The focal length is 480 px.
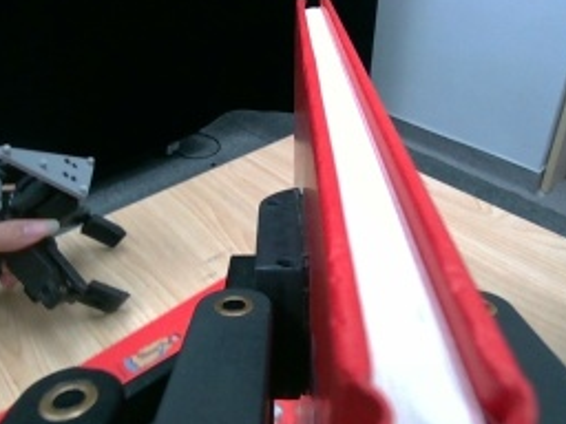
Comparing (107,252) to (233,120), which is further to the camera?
(233,120)

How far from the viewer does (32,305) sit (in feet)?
1.456

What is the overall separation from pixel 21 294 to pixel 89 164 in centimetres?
15.3

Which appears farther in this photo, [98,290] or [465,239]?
[465,239]

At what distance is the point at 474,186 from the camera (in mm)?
1613

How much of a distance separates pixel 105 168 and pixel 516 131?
54.56 inches

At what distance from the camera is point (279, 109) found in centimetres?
184.1

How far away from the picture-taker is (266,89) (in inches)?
71.39

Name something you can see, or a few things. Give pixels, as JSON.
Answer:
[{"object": "red picture book", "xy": [350, 208]}]

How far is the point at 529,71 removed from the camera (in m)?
1.438

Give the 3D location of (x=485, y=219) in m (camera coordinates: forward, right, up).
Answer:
(0.519, 0.220, -0.008)

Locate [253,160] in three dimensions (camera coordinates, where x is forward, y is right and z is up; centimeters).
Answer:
(64.4, -4.0, 7.0)

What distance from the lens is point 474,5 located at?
1.478 meters

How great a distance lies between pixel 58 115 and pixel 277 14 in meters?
0.791

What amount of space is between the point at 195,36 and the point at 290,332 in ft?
5.402

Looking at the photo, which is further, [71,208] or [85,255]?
[85,255]

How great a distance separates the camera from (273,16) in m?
1.646

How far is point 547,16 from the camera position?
4.373 ft
